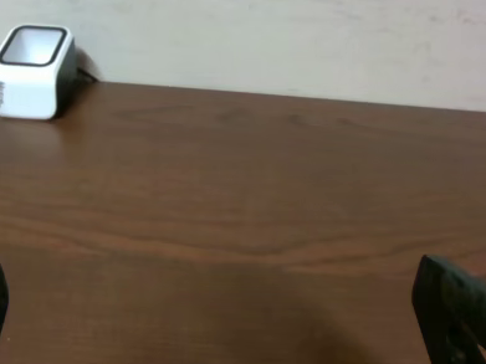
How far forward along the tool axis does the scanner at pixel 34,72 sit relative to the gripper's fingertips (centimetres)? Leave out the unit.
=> 39.0
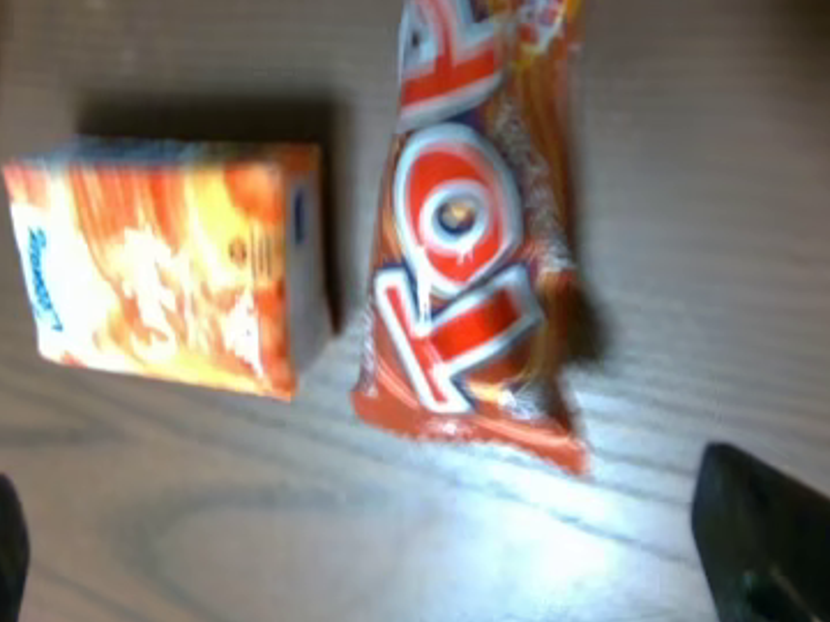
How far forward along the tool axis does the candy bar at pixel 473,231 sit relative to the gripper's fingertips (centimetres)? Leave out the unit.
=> 5.2
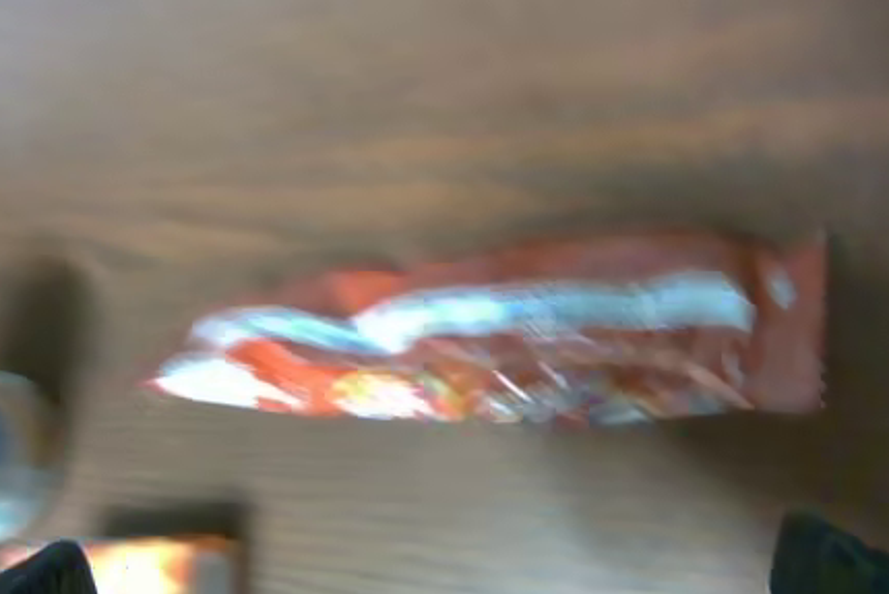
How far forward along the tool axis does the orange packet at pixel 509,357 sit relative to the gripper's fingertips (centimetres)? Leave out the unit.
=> 9.3
